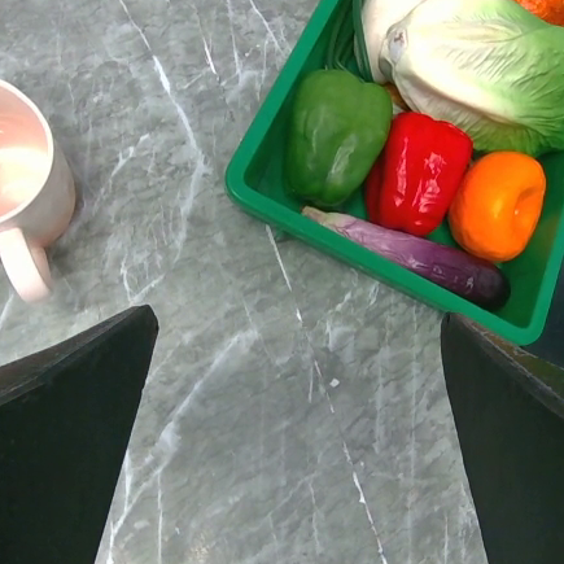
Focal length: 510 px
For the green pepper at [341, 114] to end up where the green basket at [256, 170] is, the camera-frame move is 0.059 m left, 0.035 m down and 0.013 m forward.
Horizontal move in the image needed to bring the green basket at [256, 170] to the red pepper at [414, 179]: right.
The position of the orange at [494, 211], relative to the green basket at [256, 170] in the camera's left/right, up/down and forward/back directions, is 0.170 m right, 0.028 m down and 0.010 m forward.
